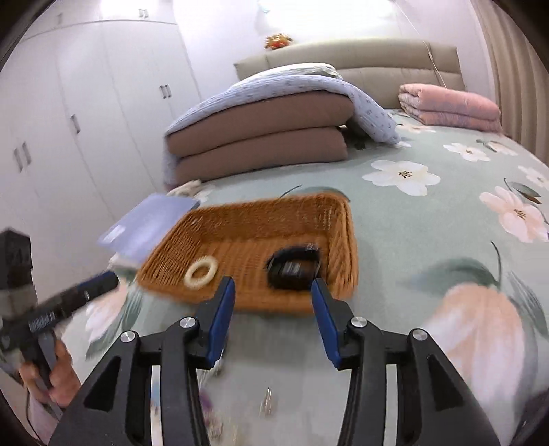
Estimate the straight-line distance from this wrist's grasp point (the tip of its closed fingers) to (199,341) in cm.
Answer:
6.7

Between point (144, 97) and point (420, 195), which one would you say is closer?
point (420, 195)

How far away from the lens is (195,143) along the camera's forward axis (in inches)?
25.15

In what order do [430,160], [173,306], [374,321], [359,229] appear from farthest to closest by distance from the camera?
1. [430,160]
2. [359,229]
3. [173,306]
4. [374,321]

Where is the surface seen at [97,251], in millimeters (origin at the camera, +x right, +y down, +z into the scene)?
(-1005, 133, 888)

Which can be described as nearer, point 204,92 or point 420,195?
point 420,195

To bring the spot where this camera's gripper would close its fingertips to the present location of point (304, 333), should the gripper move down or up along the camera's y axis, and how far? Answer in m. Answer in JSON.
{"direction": "down", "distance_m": 0.078}

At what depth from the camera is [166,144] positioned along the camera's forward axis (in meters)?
0.661

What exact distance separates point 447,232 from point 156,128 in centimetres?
173.8

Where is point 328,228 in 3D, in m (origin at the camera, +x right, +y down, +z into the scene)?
(0.082, 0.000, 0.308)

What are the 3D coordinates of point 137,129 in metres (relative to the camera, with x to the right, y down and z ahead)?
(-0.949, -0.694, 1.124)

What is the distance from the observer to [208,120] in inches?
23.34

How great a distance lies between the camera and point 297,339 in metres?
0.205

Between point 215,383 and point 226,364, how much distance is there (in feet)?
0.088

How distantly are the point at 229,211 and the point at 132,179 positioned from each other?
3.913 ft

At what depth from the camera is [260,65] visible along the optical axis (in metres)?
1.290

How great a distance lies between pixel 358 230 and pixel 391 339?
268 mm

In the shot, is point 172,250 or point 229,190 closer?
point 172,250

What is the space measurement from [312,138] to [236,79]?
1560 millimetres

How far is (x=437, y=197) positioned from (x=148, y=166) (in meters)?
1.576

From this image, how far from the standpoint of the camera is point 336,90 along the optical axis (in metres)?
0.482

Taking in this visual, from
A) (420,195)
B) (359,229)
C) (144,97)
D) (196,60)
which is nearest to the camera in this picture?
(359,229)

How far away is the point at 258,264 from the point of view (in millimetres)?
295

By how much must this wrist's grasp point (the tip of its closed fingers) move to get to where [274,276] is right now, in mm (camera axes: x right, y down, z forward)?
(0, 14, 92)

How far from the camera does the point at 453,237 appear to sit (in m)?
0.239

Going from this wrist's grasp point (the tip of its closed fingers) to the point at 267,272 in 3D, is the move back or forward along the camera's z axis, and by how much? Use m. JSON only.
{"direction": "forward", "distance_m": 0.105}

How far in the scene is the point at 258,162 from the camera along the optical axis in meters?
0.632
